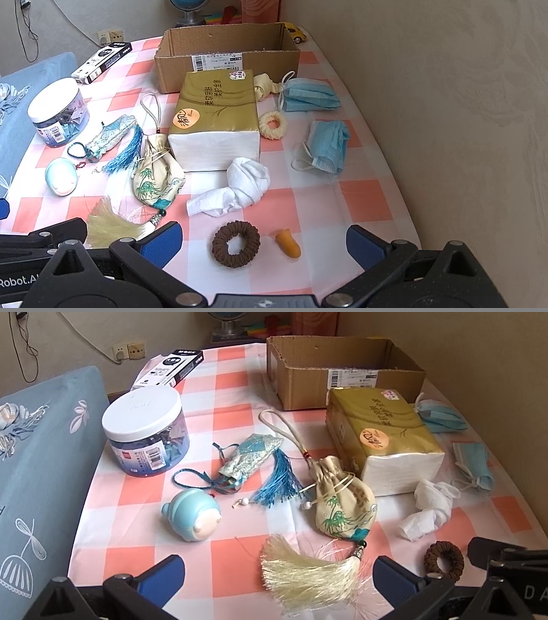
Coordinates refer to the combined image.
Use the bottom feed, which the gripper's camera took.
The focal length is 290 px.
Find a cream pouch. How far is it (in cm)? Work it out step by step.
Pixel: (340, 508)
Opposite edges: (314, 501), (374, 496)
Apparent span = sqrt((374 - 314)**2 + (501 - 496)**2) = 60 px
Physical span ~ 5.9 cm
Distance = focal length * physical span / apparent span = 290 * 5.9 / 60 = 28.5 cm
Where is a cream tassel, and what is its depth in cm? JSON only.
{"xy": [309, 577], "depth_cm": 23.7}
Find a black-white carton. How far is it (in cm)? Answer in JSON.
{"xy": [170, 367], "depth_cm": 47.7}
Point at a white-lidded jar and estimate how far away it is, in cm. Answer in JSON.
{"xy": [145, 431], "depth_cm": 28.0}
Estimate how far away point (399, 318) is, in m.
0.569
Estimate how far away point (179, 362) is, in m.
0.491
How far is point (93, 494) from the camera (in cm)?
30.7
